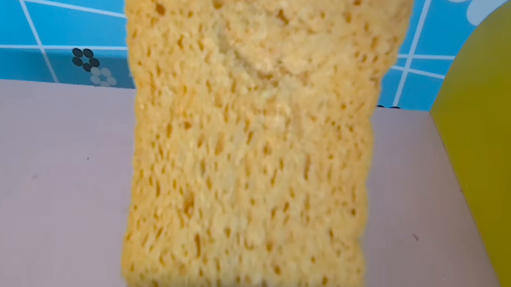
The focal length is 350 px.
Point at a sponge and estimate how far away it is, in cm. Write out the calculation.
Position in the image: (267, 17)
Edges: (134, 174), (366, 177)
Span in pixels = √((366 - 134)² + (177 - 174)²) = 232 px
True span ≈ 4.8 cm
Distance = focal length · true span / span in pixels = 350 · 4.8 / 232 = 7.2 cm
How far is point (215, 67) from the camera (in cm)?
6.9
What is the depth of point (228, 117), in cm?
6.9
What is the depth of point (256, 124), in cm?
6.8
